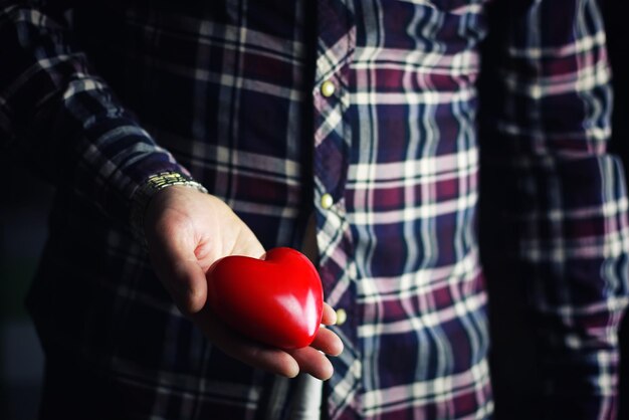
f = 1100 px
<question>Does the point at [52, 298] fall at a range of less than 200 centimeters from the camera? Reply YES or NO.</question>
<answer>YES.</answer>
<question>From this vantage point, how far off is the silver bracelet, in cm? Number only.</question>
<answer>77.4</answer>
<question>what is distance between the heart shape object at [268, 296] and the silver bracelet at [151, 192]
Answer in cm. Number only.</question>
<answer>11.5</answer>
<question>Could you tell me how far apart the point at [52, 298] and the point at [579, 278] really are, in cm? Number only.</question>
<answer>46.6</answer>
